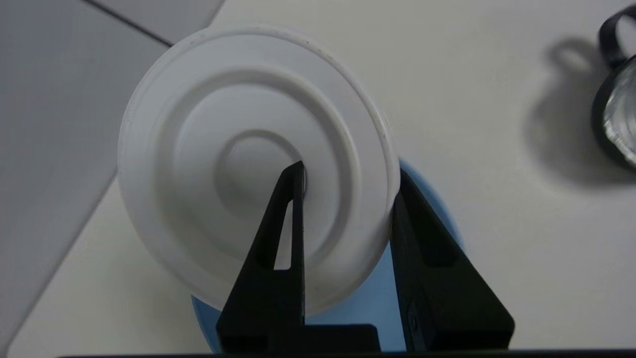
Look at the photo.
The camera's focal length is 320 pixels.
depth of the spot at pixel x=258, y=116 Approximately 15.8 centimetres.
Say which is nearer to the lens: the spot at pixel x=316, y=277 or the spot at pixel x=396, y=38. That would be the spot at pixel x=316, y=277.
How much is the distance from the spot at pixel x=396, y=38 to the spot at pixel x=247, y=114? Somewhere around 13.6 centimetres.
How much distance separates the camera from the spot at pixel x=377, y=187? Roughly 14.2 centimetres from the viewpoint.
